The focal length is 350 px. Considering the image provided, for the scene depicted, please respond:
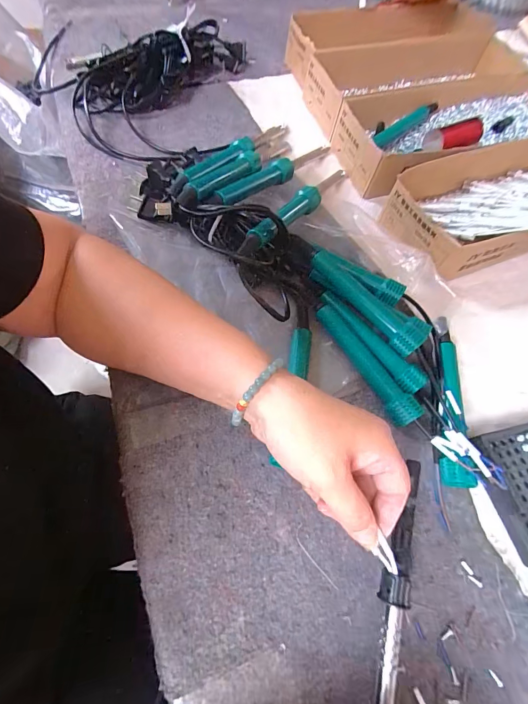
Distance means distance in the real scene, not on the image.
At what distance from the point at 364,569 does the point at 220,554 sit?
3.93 inches

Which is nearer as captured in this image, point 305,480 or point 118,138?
point 305,480

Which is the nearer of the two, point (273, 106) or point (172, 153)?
point (172, 153)

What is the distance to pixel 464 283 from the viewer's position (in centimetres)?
37.9

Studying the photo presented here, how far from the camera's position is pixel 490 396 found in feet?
1.058

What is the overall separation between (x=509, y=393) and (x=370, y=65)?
494 mm

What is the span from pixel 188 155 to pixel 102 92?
0.561ft

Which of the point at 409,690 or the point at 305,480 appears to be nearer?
the point at 305,480

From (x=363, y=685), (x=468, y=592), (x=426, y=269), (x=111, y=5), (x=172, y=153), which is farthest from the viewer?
(x=111, y=5)

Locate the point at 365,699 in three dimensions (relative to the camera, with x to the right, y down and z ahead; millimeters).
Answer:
(60, 209, 218)

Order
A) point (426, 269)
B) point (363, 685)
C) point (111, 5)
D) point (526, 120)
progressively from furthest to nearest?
1. point (111, 5)
2. point (526, 120)
3. point (426, 269)
4. point (363, 685)

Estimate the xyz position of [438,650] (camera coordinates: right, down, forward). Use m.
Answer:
(0.110, 0.190, 0.234)

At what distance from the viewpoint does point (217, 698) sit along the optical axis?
0.680 ft

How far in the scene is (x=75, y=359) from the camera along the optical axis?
884 mm

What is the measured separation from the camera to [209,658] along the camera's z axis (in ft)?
0.706

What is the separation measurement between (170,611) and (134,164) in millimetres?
440

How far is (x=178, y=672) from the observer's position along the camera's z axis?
210 millimetres

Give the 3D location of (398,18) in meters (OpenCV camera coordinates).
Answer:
(0.203, -0.511, 0.554)

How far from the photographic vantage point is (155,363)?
245 mm

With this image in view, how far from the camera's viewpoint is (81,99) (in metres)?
0.415

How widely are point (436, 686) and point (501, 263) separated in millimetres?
381

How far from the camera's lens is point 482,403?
0.319 meters

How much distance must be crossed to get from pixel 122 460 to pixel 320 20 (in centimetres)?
65.5
